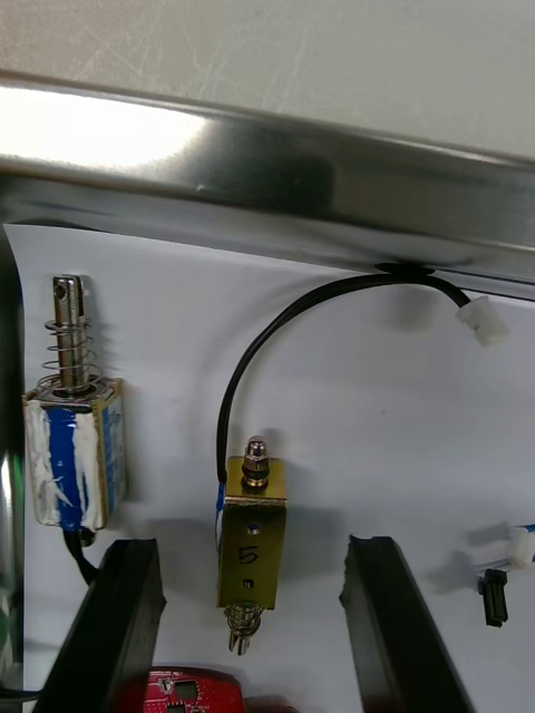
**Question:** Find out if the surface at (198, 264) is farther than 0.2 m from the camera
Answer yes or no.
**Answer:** No.

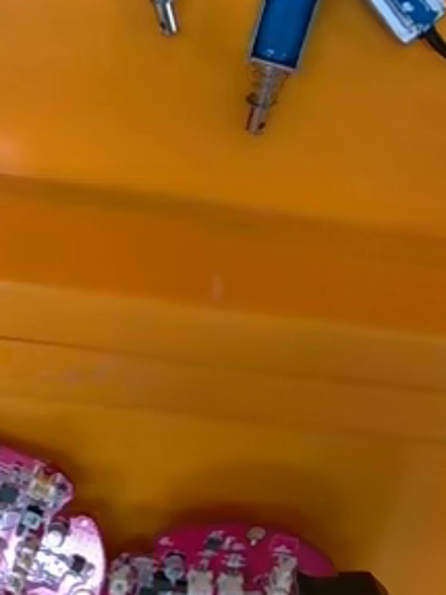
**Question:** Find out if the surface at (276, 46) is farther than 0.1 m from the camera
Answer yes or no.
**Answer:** Yes.

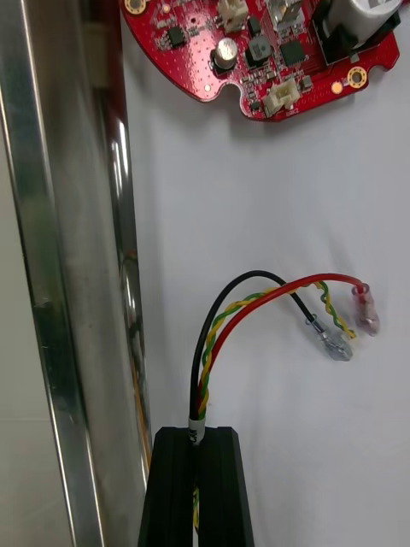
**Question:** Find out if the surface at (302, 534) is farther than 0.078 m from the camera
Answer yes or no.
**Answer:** Yes.

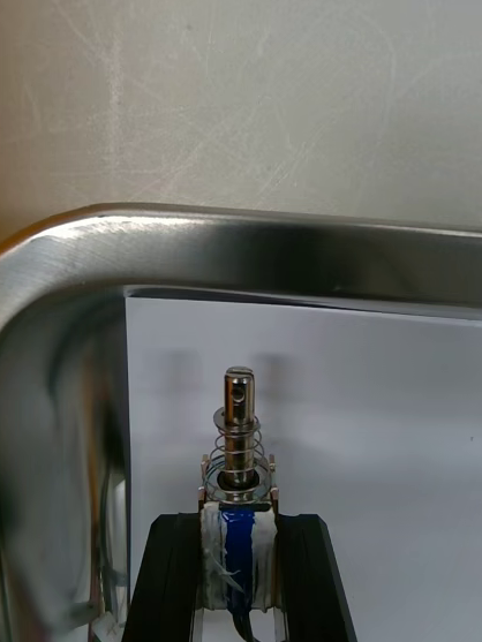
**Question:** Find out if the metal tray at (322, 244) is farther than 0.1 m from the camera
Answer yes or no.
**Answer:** No.

